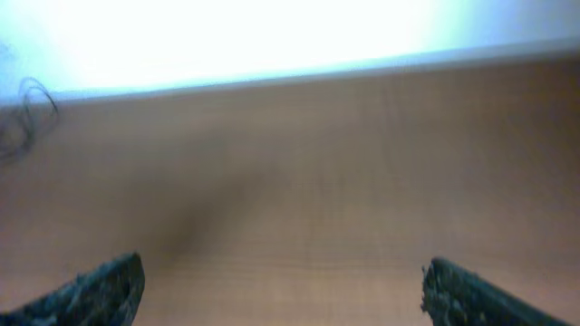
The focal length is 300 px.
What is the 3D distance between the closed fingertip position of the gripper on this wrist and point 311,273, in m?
0.308

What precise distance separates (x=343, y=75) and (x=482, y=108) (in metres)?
0.256

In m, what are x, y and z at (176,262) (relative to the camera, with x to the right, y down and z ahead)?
(-0.158, 0.143, 0.418)

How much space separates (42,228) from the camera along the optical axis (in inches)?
19.20

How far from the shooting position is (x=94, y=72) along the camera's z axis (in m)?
0.662

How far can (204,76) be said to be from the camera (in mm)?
660

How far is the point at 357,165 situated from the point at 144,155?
390 millimetres

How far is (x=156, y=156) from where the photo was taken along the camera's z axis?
1.790 feet

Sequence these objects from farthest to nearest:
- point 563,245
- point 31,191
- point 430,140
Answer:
point 31,191
point 430,140
point 563,245

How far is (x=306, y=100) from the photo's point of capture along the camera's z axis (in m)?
0.574

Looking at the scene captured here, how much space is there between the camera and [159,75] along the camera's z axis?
662mm

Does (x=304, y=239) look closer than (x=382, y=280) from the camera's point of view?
No

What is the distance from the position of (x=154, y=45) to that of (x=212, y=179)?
325 millimetres

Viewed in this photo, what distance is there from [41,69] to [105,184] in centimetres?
36.5

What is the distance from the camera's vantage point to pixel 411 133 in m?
0.490

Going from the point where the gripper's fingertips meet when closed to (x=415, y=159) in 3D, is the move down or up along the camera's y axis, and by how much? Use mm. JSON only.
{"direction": "up", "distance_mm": 39}

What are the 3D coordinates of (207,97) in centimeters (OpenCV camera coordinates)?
(-16.9, -13.8, 62.4)

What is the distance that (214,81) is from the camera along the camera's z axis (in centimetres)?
65.6

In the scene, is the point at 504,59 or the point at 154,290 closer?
the point at 154,290

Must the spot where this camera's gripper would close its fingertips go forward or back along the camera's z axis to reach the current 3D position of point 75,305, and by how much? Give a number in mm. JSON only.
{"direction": "back", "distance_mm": 31}

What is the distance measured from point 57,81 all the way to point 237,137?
49.2 cm

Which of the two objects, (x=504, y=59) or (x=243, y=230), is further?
(x=504, y=59)

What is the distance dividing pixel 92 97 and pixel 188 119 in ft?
0.940

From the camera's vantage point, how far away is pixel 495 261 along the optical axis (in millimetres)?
356

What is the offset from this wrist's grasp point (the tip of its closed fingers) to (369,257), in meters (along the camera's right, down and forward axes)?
(0.107, 0.089, 0.286)

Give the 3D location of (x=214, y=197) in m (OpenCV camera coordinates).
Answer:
(-0.117, 0.057, 0.473)

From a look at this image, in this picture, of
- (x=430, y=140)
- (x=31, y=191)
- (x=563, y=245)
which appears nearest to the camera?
(x=563, y=245)
